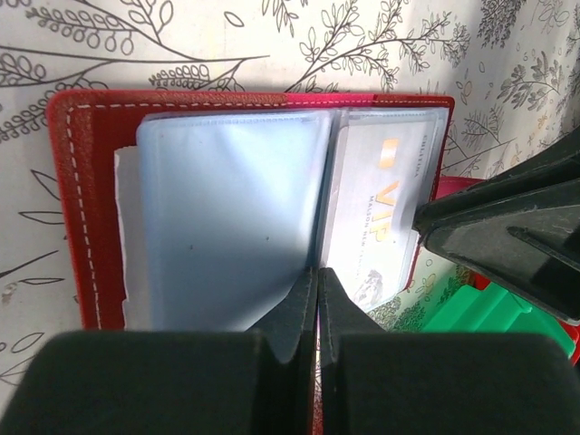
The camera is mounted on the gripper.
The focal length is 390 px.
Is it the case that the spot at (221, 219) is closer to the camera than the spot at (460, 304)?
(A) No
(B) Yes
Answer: B
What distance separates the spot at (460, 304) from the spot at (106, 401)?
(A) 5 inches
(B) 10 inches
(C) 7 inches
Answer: B
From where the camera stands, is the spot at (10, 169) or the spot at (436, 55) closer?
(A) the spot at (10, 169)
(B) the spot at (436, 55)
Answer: A
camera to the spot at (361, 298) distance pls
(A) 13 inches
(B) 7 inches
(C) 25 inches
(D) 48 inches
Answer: B
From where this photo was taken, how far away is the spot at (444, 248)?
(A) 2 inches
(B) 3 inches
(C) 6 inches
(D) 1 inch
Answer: C
